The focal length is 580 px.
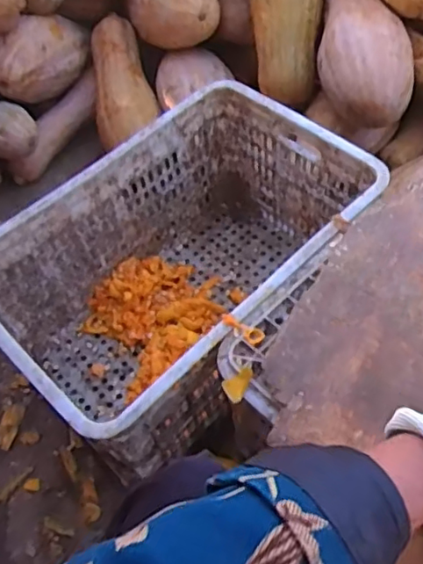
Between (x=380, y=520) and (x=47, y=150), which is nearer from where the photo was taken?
(x=380, y=520)

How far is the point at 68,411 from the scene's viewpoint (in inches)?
24.88

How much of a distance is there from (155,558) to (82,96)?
3.641ft

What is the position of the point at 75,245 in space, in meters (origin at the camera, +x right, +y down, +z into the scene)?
(-0.205, -0.056, 0.886)

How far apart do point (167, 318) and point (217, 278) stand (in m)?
0.125

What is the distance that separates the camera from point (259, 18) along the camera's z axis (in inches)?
40.15

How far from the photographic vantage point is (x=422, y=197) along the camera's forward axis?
2.348 feet

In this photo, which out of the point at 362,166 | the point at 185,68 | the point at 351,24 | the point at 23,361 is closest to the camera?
the point at 23,361

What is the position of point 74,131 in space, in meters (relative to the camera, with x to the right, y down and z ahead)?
(-0.289, -0.318, 1.227)

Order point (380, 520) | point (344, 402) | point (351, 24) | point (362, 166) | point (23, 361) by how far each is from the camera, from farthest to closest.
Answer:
point (351, 24)
point (362, 166)
point (23, 361)
point (344, 402)
point (380, 520)

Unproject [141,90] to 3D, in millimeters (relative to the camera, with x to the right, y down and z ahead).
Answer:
(-137, -378, 1135)

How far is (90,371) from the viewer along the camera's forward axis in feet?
3.124

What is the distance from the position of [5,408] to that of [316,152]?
62.8cm

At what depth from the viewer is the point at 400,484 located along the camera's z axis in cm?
30.0

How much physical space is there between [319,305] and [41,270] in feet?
1.417

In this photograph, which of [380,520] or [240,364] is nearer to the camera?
[380,520]

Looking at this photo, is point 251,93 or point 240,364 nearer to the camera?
point 240,364

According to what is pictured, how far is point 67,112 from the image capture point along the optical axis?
1.201 metres

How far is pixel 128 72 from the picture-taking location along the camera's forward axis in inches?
44.71

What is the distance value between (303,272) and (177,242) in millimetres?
400

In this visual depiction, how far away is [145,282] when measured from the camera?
3.213 feet

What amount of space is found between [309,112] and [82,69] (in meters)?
0.474

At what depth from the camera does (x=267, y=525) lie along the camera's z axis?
0.914 feet
